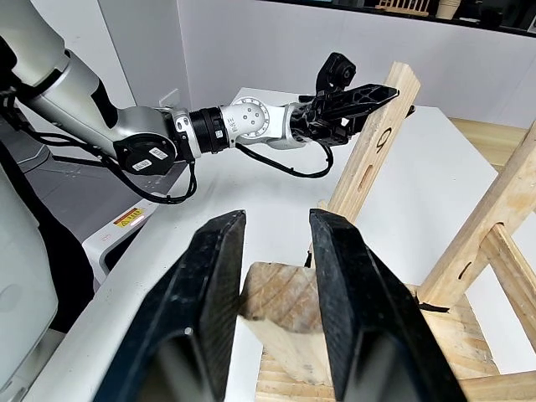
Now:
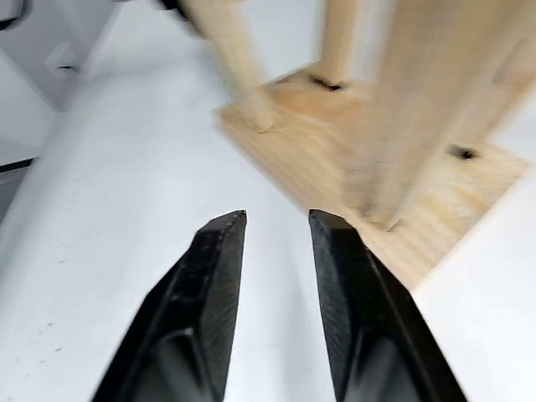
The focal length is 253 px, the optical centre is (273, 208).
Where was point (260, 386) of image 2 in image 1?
out of view
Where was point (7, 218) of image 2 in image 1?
[107, 278]
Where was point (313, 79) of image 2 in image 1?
hidden
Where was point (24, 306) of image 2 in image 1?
[99, 368]
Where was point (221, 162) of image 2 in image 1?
hidden
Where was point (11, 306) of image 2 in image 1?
[90, 364]
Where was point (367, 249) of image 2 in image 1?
on the gripper
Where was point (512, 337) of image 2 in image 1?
out of view
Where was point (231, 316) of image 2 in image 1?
on the gripper
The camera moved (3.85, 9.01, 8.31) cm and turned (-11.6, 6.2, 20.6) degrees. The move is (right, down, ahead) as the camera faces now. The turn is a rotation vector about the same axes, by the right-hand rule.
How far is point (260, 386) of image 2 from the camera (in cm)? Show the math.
Same point in image 1: out of view, so can't triangulate
Depth by eye ≈ 13.8 cm
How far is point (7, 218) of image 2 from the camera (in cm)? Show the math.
Same point in image 1: (107, 278)
Lens distortion: small
With the camera's turn undone = (107, 278) rotated by (11.6, -6.2, -20.6) degrees = (105, 288)
Shift in x = 105 − 7 = 98 px
Pixels from centre = 105 − 273 = -168 px
Depth = (focal length × move right − pixels from centre × move ahead) ÷ shift = (253 × 3.85 − (-168) × 8.31) ÷ 98 = (974.05 − (-1396.08)) ÷ 98 = 2370.13 ÷ 98 = 24.2 cm
